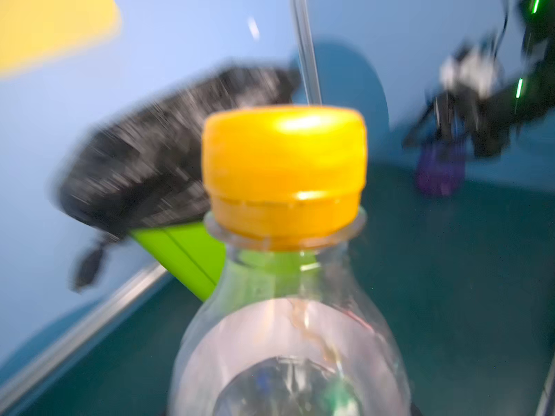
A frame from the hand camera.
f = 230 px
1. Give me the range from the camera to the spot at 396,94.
67 centimeters
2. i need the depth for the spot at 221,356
7 centimeters
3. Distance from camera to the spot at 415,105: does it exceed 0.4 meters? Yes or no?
yes
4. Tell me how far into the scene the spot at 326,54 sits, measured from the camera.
75 centimeters
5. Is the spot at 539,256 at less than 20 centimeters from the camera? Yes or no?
no
